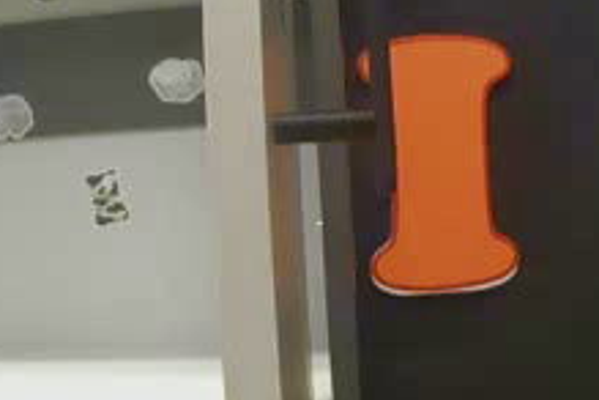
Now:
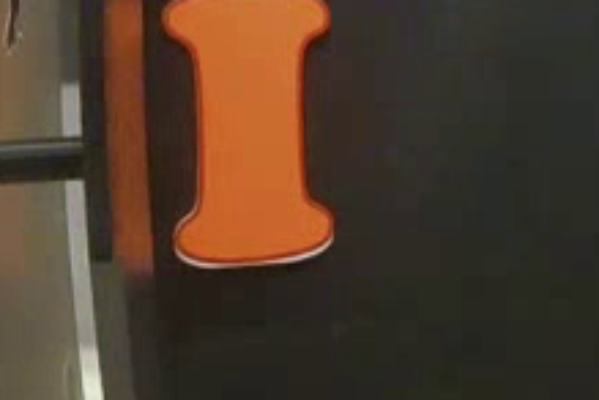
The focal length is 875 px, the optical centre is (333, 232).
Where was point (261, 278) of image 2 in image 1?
[454, 303]
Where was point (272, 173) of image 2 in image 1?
[460, 208]
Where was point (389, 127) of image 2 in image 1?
[571, 161]
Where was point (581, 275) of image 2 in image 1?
out of view
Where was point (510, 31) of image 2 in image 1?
out of view
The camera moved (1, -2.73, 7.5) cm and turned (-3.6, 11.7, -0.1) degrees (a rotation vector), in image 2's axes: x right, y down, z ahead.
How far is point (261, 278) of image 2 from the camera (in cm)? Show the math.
In image 1: (454, 303)
Lens distortion: too large to triangulate
Depth by eye: about 86.4 cm
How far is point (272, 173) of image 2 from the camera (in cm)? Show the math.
In image 1: (460, 208)
Lens distortion: too large to triangulate
Depth by eye: about 84.6 cm
